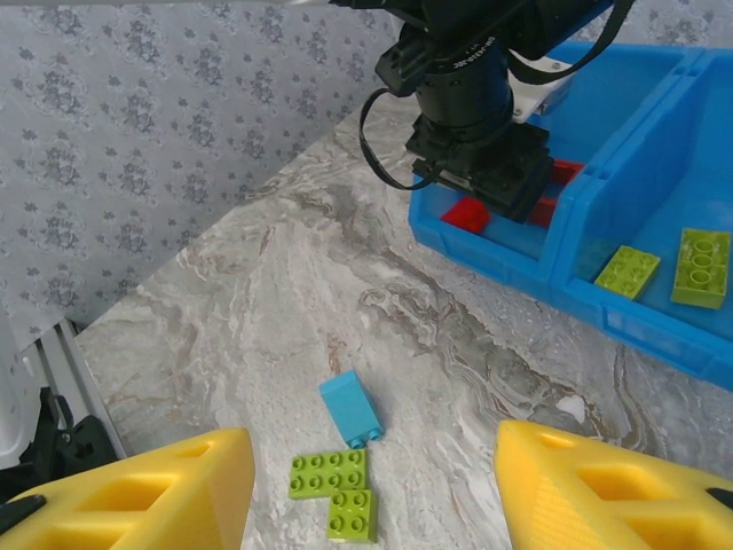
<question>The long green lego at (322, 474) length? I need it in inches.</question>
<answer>Around 2.4in long.</answer>
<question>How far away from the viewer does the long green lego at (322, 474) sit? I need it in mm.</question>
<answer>The camera is 350mm from the long green lego at (322, 474).</answer>
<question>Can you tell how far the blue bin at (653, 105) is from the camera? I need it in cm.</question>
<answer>The blue bin at (653, 105) sits about 34.2cm away.</answer>
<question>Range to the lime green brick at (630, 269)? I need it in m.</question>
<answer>I'd say 0.361m.</answer>
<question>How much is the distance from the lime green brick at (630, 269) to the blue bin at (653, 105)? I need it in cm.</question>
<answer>It's about 12.8cm.</answer>
